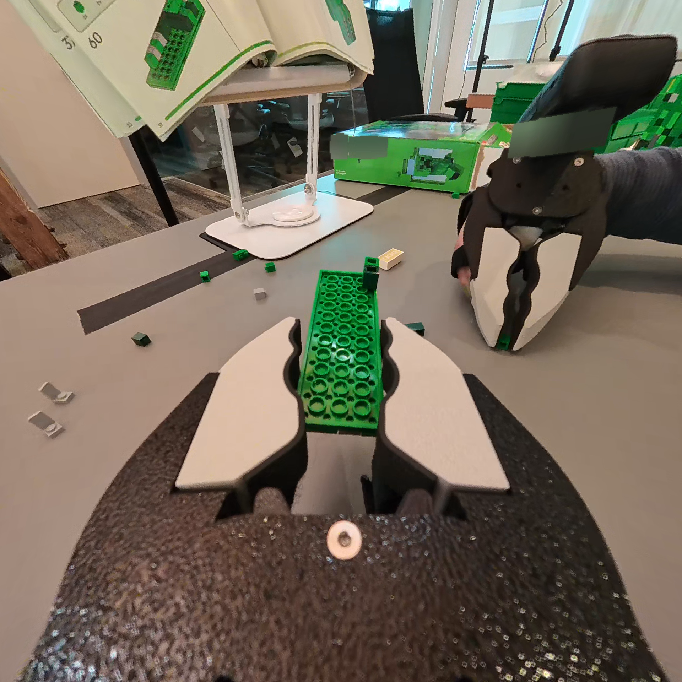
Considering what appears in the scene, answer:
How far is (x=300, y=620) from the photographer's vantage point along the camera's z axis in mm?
41

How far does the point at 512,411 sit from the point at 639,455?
2.62 inches

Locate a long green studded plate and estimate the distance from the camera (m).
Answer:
[343, 347], 0.123 m

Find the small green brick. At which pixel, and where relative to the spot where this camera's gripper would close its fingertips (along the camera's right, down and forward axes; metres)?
[502, 343], offset (0.130, 0.011, 0.086)

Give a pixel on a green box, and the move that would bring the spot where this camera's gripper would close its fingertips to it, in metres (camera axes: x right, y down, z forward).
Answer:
(406,158), offset (0.114, -0.311, 0.358)

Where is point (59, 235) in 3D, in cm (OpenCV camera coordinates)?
(-209.6, -78.3, 212.8)

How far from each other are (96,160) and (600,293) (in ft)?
12.962

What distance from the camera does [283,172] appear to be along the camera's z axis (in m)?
3.118

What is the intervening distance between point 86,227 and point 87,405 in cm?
287.5

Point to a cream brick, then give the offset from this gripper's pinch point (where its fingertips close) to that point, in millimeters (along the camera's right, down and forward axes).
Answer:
(390, 257), offset (56, -85, 180)

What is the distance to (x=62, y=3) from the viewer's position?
0.197m

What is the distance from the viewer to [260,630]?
0.040 meters

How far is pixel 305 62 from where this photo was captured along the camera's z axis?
32.2 centimetres

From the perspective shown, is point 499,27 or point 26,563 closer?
point 26,563

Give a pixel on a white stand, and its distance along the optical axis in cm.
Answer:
[291, 217], 41.8 cm

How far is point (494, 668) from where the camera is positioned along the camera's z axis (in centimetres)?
3.7

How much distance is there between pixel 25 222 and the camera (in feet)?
5.351

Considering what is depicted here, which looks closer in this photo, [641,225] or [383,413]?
[383,413]

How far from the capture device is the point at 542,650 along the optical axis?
39 millimetres

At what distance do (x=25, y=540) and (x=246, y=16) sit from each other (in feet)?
1.275

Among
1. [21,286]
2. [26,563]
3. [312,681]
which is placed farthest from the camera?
[21,286]

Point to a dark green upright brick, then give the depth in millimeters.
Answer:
(370,276), 148 millimeters

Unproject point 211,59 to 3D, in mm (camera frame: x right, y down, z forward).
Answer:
(-103, -224, 228)
